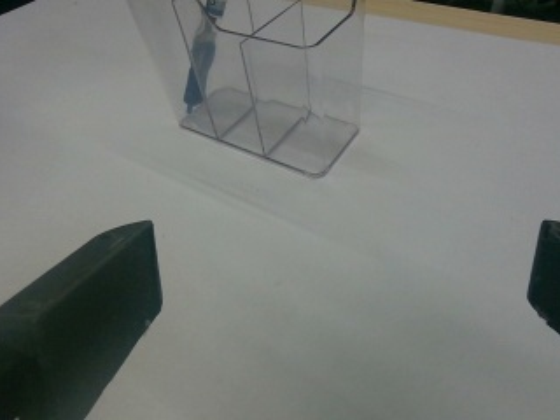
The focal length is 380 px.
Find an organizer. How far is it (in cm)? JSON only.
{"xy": [258, 58], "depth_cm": 19.3}
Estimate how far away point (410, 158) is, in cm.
24.7
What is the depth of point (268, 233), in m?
0.216
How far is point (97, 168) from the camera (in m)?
0.264
